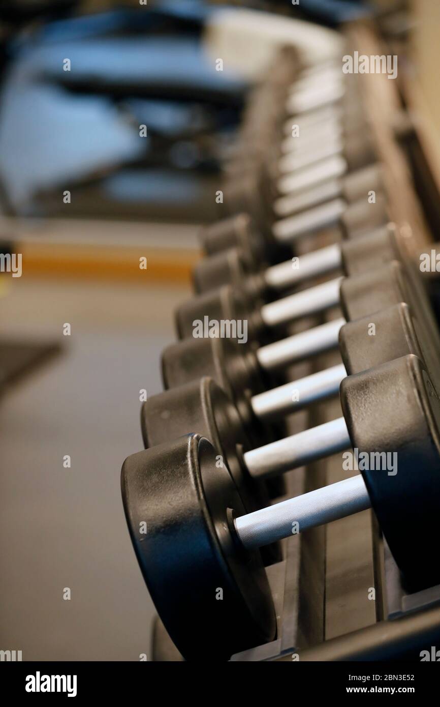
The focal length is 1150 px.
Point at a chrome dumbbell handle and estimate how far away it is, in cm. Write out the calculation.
Location: (302, 512)
Edge pixels: (237, 535), (366, 490)
Apparent size = √((366 − 237)² + (535 − 490)²) = 137 px
Actual size ≈ 12.3 cm
Distance from the camera = focal length × actual size / apparent size = 1150 × 12.3 / 137 = 103.2 cm
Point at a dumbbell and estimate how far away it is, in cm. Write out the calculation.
Location: (296, 303)
Edge pixels: (175, 320), (404, 286)
Apparent size = √((404 − 175)² + (320 − 286)²) = 232 px
Actual size ≈ 27.3 cm
Distance from the camera = focal length × actual size / apparent size = 1150 × 27.3 / 232 = 135.3 cm
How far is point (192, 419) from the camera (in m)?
1.113
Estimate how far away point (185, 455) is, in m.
1.019
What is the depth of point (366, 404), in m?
0.987
